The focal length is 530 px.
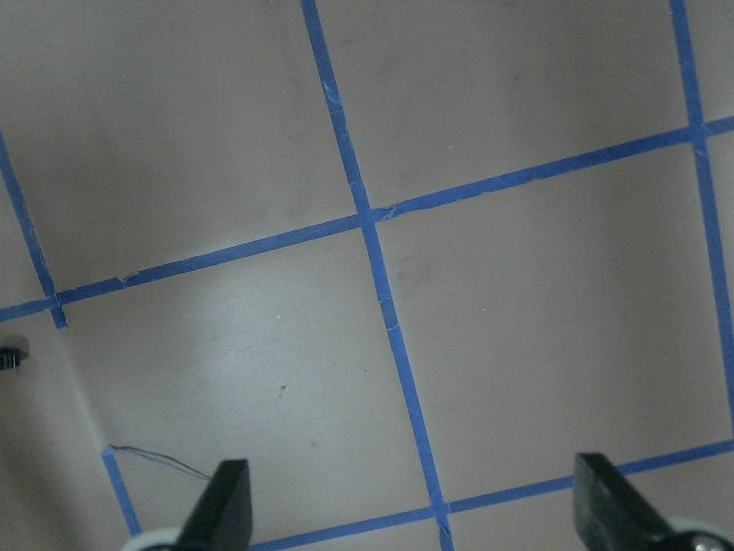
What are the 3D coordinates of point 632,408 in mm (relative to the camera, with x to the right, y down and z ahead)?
(201, 101, 407)

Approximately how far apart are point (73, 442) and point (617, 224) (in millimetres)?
451

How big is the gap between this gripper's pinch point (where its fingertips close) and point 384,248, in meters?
0.244

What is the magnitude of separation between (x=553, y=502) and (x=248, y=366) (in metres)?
0.263

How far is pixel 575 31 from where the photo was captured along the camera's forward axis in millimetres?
362

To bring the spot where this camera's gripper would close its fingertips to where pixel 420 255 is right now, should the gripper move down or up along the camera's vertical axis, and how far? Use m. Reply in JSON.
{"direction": "up", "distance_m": 0.072}

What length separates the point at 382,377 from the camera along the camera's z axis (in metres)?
0.409

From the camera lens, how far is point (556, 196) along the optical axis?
1.252ft

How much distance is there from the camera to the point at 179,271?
399 millimetres

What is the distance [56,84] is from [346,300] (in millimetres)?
258

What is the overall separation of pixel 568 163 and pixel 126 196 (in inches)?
12.57

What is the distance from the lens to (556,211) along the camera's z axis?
0.383 metres

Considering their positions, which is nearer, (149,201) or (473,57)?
(473,57)

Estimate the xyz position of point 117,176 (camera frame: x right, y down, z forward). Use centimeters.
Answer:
(-18.3, -7.2, 38.8)

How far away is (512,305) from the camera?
0.396m

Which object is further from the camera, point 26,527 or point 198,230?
point 26,527

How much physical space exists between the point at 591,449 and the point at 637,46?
0.296 m

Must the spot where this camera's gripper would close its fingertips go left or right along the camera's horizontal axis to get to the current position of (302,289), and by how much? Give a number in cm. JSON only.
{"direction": "left", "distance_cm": 6.2}

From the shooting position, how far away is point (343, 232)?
39.1cm

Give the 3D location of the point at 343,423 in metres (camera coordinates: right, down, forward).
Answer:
(-0.020, 0.115, 0.417)

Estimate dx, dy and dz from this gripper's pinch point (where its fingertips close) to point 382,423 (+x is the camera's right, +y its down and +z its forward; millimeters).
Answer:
(-2, 57, 256)

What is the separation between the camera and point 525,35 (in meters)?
0.363

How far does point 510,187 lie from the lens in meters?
0.381

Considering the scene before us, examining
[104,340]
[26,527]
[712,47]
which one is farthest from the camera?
[26,527]

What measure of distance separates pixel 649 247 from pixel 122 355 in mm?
403

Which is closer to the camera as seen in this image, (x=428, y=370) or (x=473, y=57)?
(x=473, y=57)

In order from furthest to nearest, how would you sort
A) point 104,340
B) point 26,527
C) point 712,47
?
1. point 26,527
2. point 104,340
3. point 712,47
